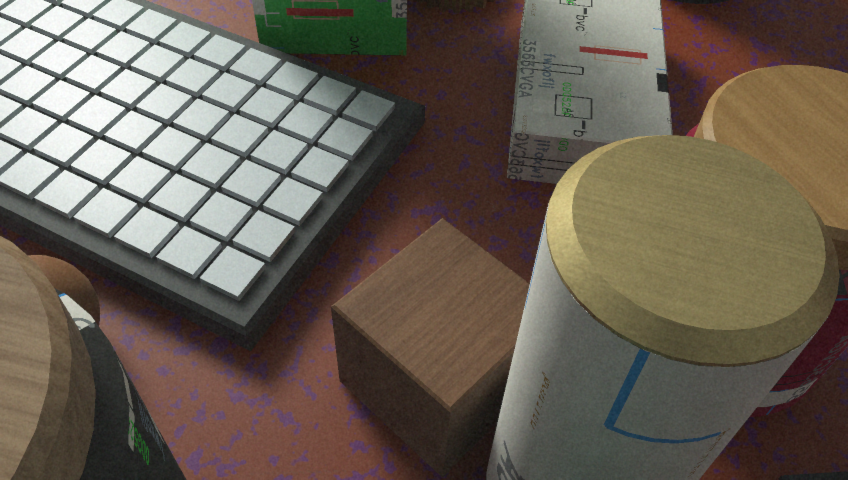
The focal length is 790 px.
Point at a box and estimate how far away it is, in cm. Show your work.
Pixel: (585, 82)
Edge pixels: (515, 92), (668, 92)
Size in the image = 668 − 515 = 153 px
Real size ≈ 6.3 cm
Distance from the camera = focal length × real size / size in the image = 790 × 6.3 / 153 = 32.5 cm
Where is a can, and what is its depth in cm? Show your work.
Pixel: (659, 311)
Edge pixels: (528, 293), (796, 355)
Size in the image = √((796 − 528)² + (355 − 293)²) = 275 px
Real size ≈ 5.0 cm
Distance from the camera = focal length × real size / size in the image = 790 × 5.0 / 275 = 14.4 cm
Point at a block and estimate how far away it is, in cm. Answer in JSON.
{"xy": [432, 342], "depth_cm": 22.5}
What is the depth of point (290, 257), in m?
0.285
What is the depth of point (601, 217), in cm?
14.3
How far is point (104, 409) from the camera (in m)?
0.120
